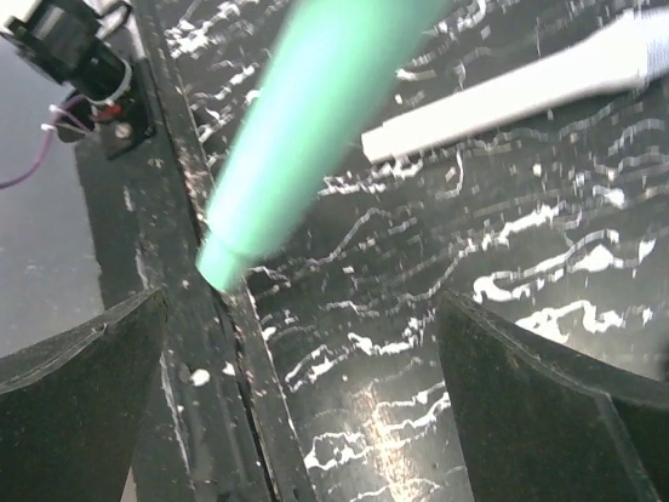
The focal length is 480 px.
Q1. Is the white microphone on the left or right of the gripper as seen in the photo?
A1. right

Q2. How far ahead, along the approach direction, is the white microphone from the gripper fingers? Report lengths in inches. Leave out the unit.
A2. 8.9

